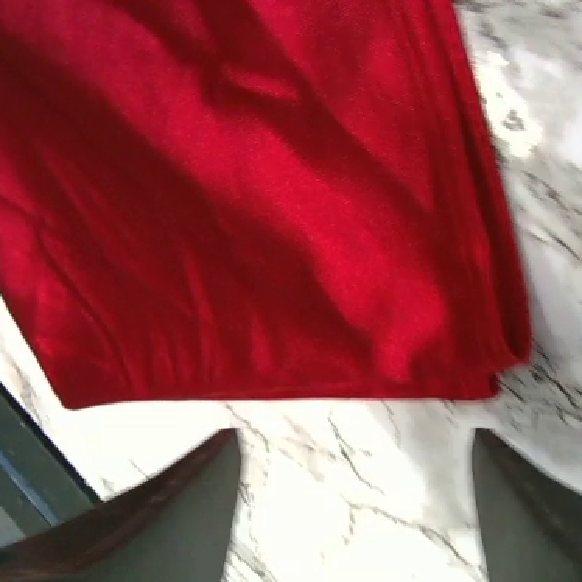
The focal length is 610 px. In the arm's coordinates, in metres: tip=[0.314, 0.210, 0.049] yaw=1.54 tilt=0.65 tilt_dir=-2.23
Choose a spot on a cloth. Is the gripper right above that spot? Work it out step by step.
Cloth: pixel (224, 192)
Where the gripper would land: (417, 384)
Offset right in the image ≈ -0.067 m
Offset up in the image ≈ 0.046 m
Image right, in the arm's axes = (cos(yaw), sin(yaw)) = (cos(1.54), sin(1.54)) = (0.031, 1.000)
Image up, in the arm's axes = (-sin(yaw), cos(yaw)) = (-1.000, 0.031)
Move = offset right × image right + offset up × image up = -0.067 × (0.031, 1.000) + 0.046 × (-1.000, 0.031) = (-0.048, -0.066) m
Goal = tip + move = (0.314, 0.210) + (-0.048, -0.066) = (0.266, 0.144) m
Length of the move = √((-0.048)² + (-0.066)²) = 0.082 m
Lined up (within 0.02 m)? 0.082 ≥ 0.02, so no
